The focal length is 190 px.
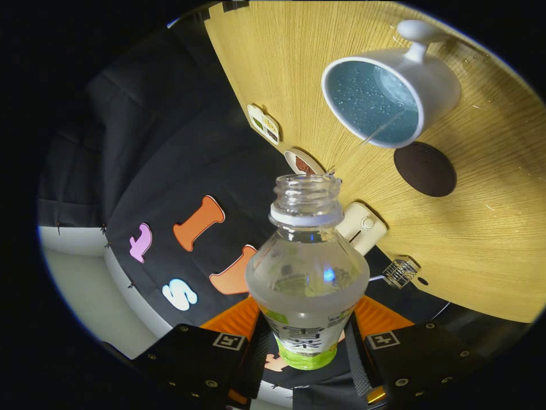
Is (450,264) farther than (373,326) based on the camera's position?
Yes

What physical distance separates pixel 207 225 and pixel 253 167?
0.353 meters

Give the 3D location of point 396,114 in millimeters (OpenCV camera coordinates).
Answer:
(96, -89, 112)

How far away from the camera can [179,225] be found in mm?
834

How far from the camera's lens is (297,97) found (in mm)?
284

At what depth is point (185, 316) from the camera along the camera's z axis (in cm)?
76.4

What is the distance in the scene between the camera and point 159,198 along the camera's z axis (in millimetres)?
896

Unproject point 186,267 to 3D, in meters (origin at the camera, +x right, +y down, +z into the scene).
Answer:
(-0.432, 0.332, 0.791)

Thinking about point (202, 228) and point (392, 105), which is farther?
point (202, 228)

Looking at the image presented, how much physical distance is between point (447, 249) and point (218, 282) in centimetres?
82.7

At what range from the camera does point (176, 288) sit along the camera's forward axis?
0.793 metres

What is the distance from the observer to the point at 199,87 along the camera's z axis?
2.556 feet

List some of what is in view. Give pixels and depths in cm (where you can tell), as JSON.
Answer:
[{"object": "cup", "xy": [388, 91], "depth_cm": 11.0}, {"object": "bottle", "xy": [306, 273], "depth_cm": 7.4}, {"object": "dark coaster", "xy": [425, 169], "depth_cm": 17.5}, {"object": "table", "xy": [508, 228]}]

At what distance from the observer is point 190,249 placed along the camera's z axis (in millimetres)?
799

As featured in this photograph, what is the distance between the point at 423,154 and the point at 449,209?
4.24 inches

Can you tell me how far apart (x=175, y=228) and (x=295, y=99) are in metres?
0.833

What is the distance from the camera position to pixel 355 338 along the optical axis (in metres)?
0.064

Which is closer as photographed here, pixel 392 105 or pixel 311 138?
pixel 392 105
